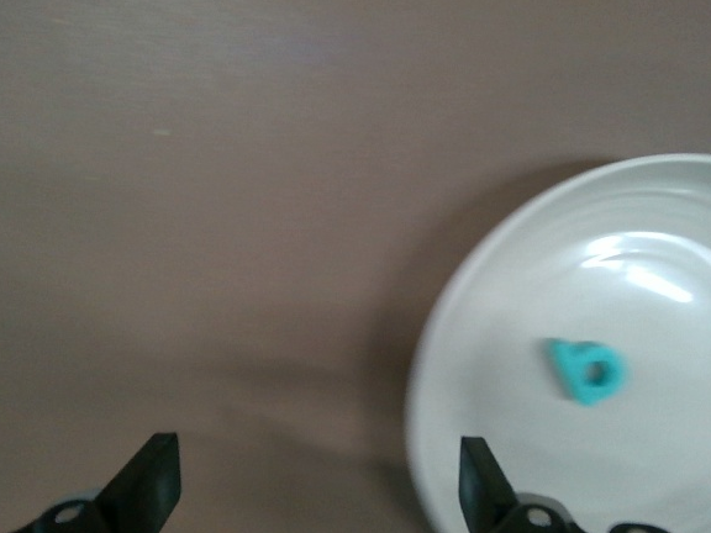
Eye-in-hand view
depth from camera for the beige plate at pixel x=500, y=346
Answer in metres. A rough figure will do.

Roughly 0.20 m.

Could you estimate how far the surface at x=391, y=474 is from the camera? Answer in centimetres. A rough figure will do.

The surface at x=391, y=474 sits about 21 cm away.

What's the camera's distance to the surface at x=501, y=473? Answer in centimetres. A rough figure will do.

Somewhere near 12 cm.

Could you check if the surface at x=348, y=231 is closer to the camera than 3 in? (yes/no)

no

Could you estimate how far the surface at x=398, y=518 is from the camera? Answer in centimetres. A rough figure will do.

Estimated at 22 cm.

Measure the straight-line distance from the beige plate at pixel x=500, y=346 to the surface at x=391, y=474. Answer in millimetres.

About 76 mm, straight-line.

